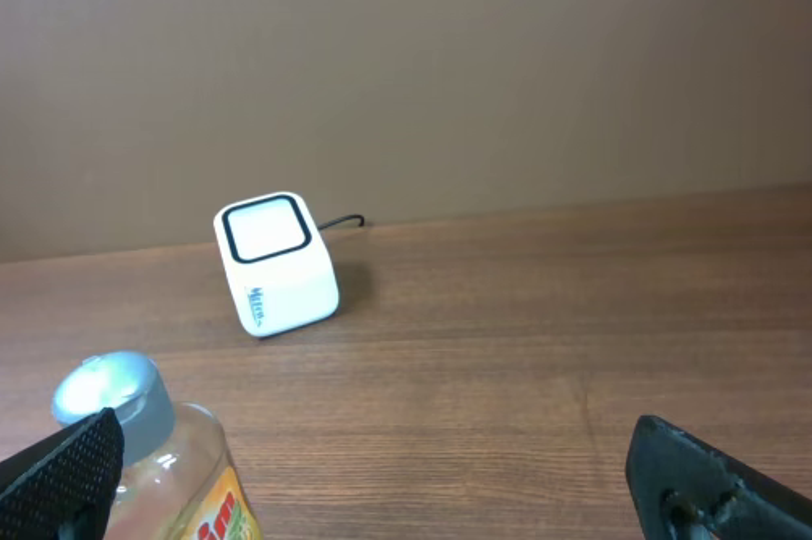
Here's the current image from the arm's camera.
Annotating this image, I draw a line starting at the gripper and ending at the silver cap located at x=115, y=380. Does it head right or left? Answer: Left.
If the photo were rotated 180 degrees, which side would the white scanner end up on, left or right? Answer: Right.
